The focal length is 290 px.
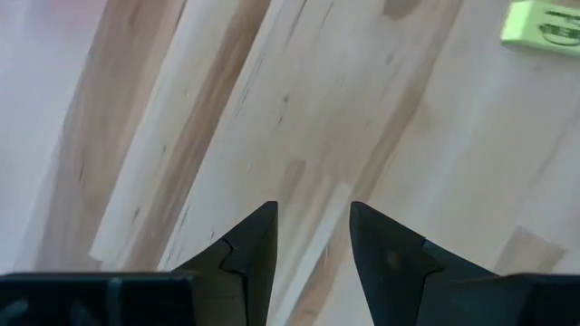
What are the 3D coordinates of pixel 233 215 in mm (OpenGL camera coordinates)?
(-35, -30, -178)

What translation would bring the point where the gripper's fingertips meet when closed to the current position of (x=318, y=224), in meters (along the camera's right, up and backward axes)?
(0.006, -0.016, -0.065)

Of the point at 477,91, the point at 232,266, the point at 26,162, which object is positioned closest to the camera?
the point at 232,266

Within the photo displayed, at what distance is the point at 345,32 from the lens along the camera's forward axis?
162mm

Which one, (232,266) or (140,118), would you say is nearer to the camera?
(232,266)

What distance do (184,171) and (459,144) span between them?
0.160 meters

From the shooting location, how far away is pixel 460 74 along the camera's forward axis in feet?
0.525

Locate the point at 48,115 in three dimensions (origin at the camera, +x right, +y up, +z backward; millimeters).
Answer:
(-150, 31, -178)

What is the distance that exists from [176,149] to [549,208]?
0.218 metres

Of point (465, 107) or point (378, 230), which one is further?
point (465, 107)

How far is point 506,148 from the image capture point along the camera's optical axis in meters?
0.163

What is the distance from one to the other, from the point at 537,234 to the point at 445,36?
124 millimetres

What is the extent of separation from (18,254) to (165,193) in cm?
11.0

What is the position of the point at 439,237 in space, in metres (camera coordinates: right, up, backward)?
(0.087, -0.042, -0.171)

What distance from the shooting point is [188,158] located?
17.6 cm

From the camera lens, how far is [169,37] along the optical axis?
16.8 cm

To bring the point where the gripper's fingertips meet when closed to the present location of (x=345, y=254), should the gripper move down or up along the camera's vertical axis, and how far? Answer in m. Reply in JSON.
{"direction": "down", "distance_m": 0.035}

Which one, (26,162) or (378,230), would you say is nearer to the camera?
(378,230)

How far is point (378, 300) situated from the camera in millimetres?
81

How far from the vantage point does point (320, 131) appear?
169 millimetres

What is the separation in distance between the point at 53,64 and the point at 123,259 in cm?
12.7

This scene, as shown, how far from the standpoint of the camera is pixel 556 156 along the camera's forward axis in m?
0.161

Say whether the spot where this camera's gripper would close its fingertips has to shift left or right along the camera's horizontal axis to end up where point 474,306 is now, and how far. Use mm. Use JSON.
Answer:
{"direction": "right", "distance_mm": 19}

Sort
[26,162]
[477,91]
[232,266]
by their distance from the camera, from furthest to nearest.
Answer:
[26,162] > [477,91] > [232,266]

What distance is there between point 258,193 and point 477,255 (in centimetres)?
13.4

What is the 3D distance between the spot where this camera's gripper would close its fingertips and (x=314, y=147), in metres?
0.067

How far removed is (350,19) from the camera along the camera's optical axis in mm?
161
